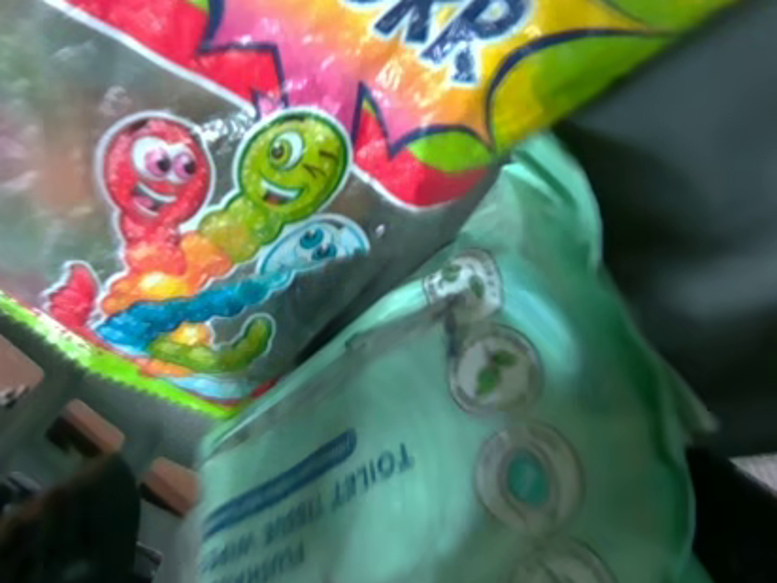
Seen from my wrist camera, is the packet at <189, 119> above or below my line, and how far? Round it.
Moving 2in up aligns it.
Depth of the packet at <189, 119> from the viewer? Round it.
That's 3in.
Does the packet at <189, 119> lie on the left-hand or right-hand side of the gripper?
Going by the photo, left.
